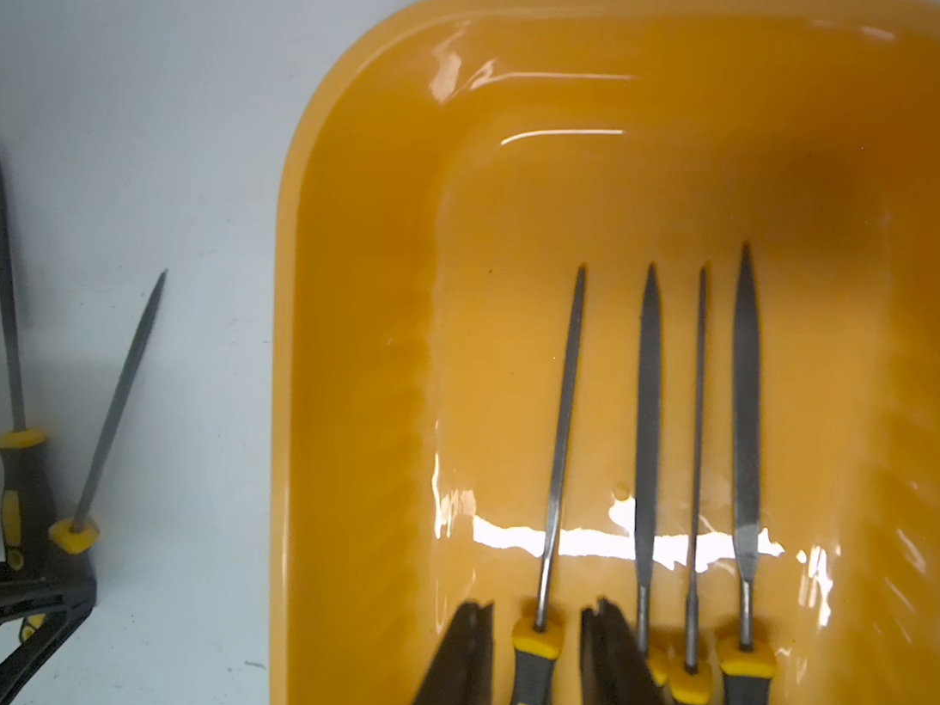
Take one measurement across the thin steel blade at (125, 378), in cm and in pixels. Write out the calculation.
Real span ~ 11.9 cm
Edge pixels: (74, 531), (162, 271)
Span in the image = sqrt((162 - 74)**2 + (531 - 271)**2) = 274 px
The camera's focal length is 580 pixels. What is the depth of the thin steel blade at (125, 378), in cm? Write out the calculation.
Distance = focal length * real span / span in the image = 580 * 11.9 / 274 = 25.2 cm
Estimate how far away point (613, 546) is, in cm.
19.3
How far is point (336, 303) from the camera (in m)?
0.15
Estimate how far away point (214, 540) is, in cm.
23.6
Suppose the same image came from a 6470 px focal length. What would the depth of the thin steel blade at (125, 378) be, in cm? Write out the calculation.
Distance = focal length * real span / span in the image = 6470 * 11.9 / 274 = 281.0 cm
